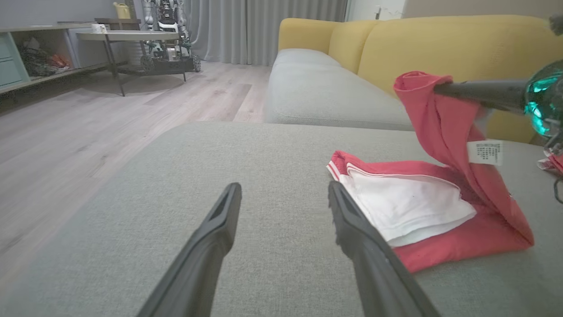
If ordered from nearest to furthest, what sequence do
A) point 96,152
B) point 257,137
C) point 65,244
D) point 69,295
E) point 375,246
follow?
point 375,246, point 69,295, point 65,244, point 257,137, point 96,152

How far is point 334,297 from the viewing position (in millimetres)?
212

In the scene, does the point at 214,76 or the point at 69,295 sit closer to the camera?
the point at 69,295

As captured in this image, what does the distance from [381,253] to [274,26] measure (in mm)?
3743

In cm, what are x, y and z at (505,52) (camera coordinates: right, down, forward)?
(60.7, -28.7, 55.4)

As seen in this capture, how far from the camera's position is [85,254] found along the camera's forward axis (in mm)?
234

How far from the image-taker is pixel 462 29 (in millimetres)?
674

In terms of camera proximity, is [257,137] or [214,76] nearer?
[257,137]

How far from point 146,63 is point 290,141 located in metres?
2.659

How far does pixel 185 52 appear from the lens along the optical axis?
2.602 m

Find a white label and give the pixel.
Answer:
(485, 152)

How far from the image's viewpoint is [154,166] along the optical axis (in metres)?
0.372

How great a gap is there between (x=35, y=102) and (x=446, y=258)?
256.0 cm

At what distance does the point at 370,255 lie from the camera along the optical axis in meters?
0.067

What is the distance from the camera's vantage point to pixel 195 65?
264.6cm

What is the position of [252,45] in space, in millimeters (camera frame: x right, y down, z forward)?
(-447, -1751, 3344)

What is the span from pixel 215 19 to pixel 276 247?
3.783 metres

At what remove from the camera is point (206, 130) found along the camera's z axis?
0.504 metres
